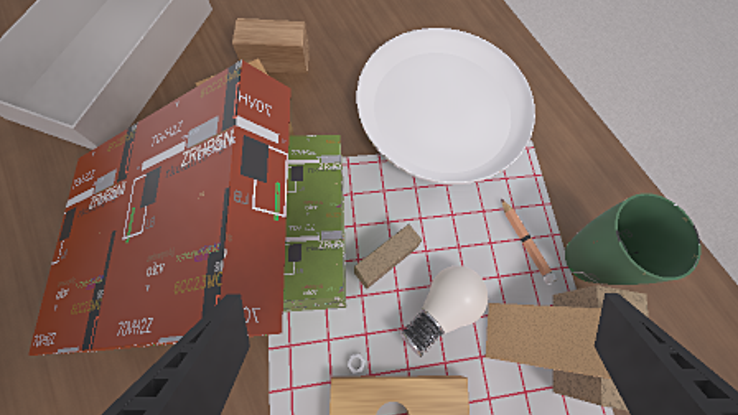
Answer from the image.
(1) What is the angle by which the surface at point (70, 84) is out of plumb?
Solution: Roughly 90°
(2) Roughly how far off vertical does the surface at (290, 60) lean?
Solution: Roughly 0°
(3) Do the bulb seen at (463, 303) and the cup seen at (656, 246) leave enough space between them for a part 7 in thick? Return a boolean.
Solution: False
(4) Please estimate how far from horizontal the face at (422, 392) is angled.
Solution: Roughly 0°
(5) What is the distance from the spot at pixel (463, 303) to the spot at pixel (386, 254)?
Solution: Roughly 3 in
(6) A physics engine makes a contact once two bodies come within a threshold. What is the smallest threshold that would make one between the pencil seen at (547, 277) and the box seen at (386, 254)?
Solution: Roughly 4 in
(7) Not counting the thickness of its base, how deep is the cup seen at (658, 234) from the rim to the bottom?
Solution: Roughly 3 in
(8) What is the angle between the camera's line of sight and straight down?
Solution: Roughly 17°
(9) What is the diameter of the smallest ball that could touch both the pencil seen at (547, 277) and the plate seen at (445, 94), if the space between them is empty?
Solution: Roughly 1 in
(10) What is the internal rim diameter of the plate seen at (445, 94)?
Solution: Roughly 7 in
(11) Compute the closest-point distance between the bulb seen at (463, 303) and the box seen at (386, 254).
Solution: Roughly 1 in
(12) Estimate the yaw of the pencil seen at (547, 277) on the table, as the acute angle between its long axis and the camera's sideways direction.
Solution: Roughly 65°
